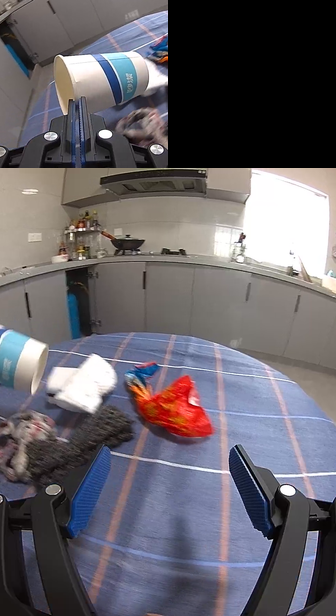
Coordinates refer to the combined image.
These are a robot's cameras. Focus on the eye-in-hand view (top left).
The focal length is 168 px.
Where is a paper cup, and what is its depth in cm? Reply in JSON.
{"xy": [100, 81], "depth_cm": 13.3}
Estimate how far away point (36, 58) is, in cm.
191.0
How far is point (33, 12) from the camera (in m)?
1.64
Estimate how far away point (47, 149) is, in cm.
6.9
